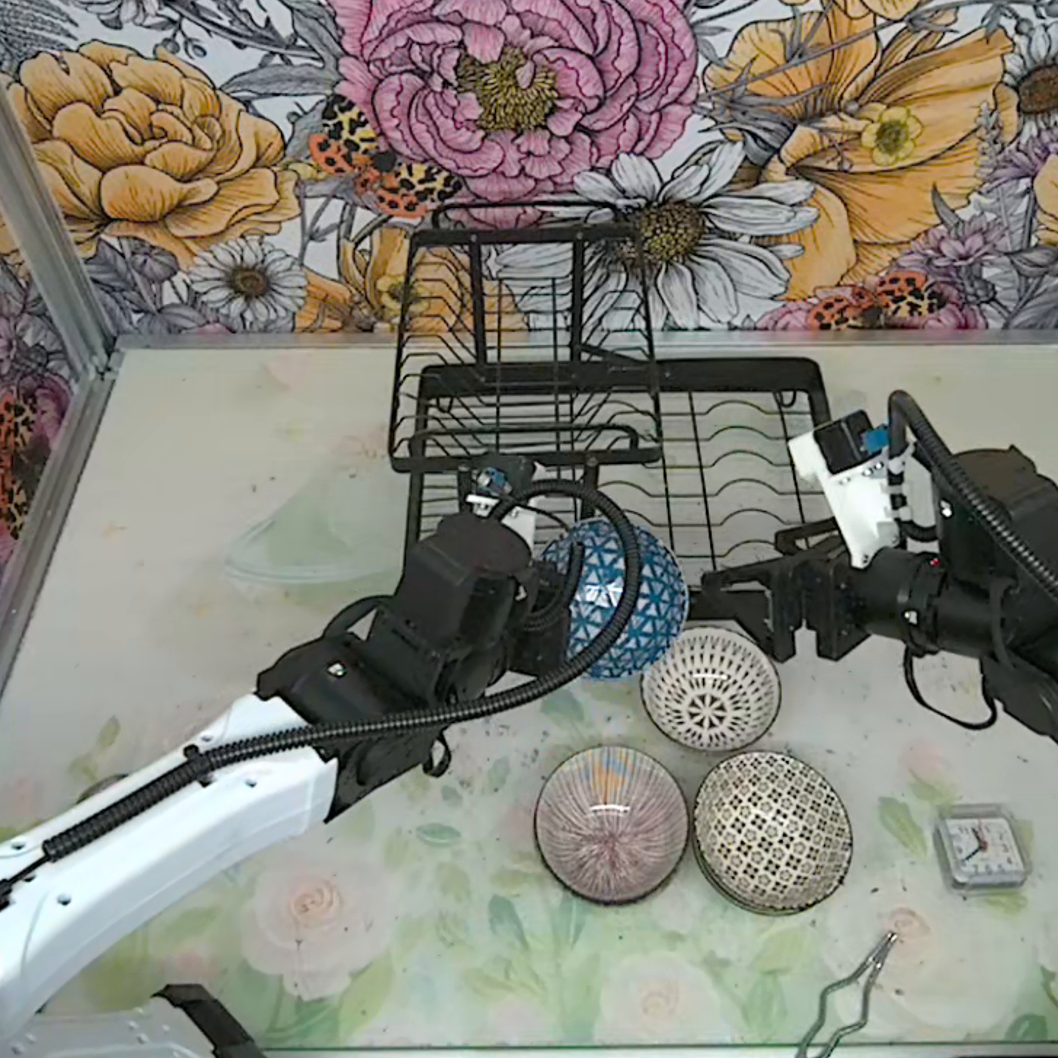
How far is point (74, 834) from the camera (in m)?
0.47
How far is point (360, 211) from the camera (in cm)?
115.4
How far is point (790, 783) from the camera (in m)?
0.85
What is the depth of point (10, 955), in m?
0.43
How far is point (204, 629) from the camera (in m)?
1.02
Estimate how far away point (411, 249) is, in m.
0.98
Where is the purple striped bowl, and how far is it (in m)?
(611, 824), 0.867 m
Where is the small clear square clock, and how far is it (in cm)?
(981, 849), 85.8 cm
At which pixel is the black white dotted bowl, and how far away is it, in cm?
(773, 834), 85.8 cm
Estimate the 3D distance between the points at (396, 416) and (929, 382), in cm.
63.4
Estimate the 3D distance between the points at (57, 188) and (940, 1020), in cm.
108.7
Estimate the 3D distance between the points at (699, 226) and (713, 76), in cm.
17.3
